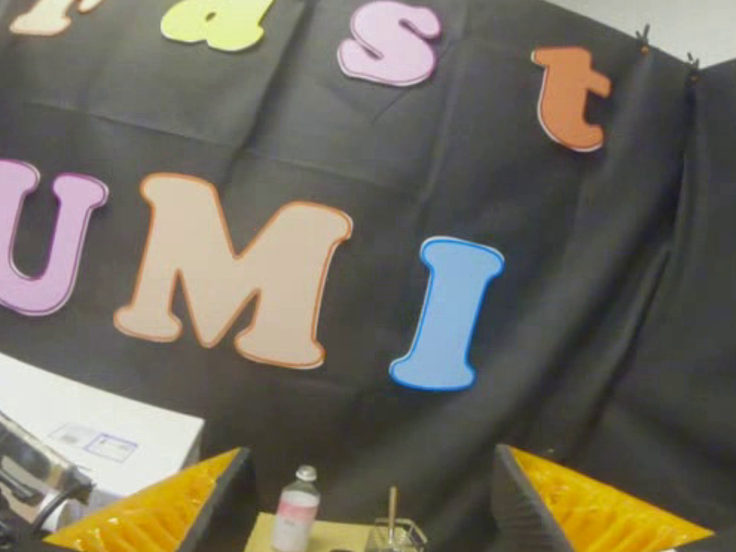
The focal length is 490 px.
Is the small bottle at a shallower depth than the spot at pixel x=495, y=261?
Yep.
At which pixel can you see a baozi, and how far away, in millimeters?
Not in the image.
